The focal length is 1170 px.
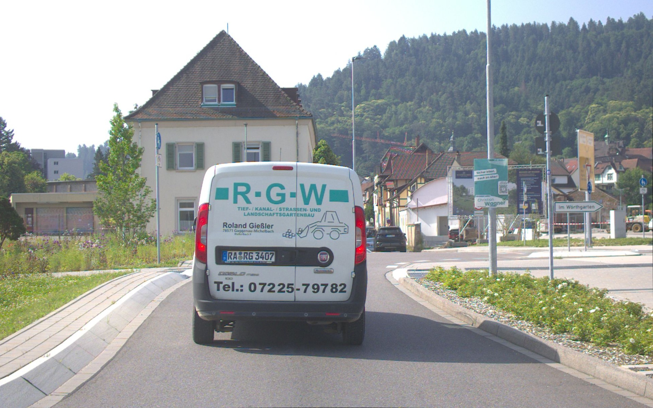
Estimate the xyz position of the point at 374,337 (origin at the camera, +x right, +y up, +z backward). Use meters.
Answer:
(0.49, -1.34, -11.45)

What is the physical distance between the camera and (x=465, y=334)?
1302 centimetres

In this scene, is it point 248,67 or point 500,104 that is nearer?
point 500,104

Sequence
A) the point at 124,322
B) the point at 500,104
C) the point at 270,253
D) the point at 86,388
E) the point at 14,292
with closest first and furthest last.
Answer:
the point at 86,388
the point at 270,253
the point at 124,322
the point at 14,292
the point at 500,104

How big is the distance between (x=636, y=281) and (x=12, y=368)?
46.8ft

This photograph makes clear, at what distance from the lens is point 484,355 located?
1125cm

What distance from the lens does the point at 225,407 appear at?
27.0 ft

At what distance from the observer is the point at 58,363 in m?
9.47

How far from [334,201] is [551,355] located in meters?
2.57

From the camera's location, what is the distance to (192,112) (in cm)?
7386

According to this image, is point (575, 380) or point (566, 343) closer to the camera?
point (575, 380)

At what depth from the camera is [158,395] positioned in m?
8.68

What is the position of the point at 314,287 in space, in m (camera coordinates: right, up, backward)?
(-0.09, -0.83, -11.08)

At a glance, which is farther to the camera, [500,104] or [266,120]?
[266,120]

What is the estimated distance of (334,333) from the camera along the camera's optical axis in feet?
36.7

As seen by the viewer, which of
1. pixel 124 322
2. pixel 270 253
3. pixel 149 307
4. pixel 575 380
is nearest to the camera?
pixel 575 380

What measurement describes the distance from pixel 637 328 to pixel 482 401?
4104 mm

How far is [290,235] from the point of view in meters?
11.0

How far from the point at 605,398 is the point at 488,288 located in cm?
794

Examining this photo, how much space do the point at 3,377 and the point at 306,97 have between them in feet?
219

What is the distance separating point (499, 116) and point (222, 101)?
5537 cm

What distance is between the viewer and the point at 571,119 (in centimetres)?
1963

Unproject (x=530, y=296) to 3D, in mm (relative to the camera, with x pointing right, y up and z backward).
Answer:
(2757, -1286, -15593)
